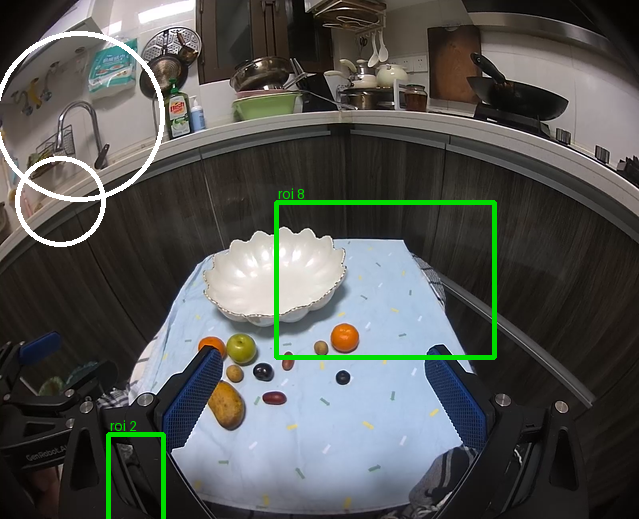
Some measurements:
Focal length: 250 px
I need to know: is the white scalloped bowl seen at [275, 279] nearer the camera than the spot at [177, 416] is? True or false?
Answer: False.
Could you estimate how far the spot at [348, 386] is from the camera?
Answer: ~32.4 centimeters.
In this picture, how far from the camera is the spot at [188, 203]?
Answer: ~56.7 centimeters.
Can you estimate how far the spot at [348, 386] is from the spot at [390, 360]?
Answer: ~7.7 centimeters.
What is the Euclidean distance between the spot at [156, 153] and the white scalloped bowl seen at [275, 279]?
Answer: ~43.2 centimeters.
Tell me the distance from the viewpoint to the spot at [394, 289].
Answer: ~47.9 centimeters.
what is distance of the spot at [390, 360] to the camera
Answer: ~35.1 centimeters.
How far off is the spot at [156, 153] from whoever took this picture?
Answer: ~44.0 centimeters.
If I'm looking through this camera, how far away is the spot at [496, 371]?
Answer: ~48.6 centimeters.
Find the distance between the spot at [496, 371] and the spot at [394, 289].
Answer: ~37.6 centimeters.
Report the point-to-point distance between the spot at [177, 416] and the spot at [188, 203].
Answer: ~63.7 centimeters.
